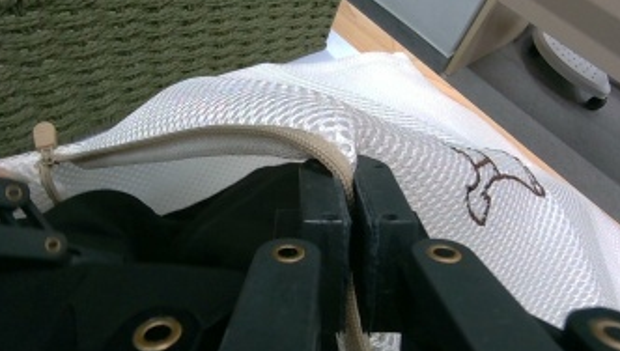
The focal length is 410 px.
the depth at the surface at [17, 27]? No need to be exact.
~0.21 meters
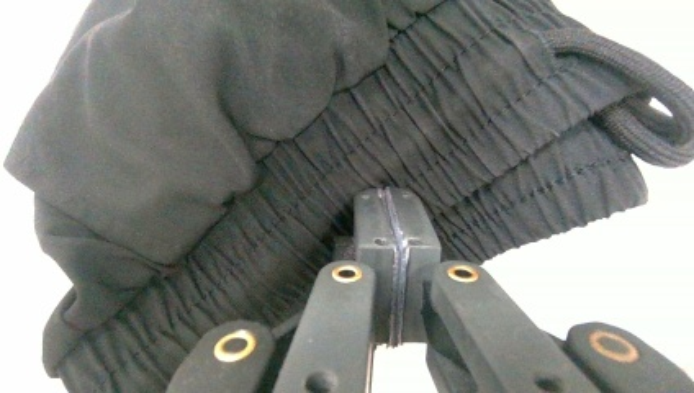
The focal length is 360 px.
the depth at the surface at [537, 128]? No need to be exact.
~0.11 meters
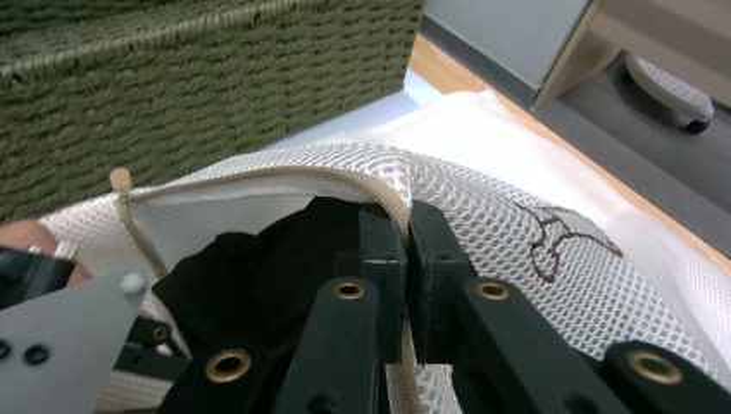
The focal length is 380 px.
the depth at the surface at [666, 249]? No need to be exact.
~0.30 meters
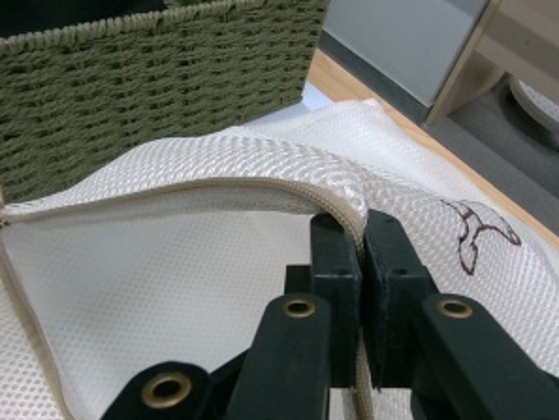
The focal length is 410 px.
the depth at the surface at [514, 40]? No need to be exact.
~1.20 meters
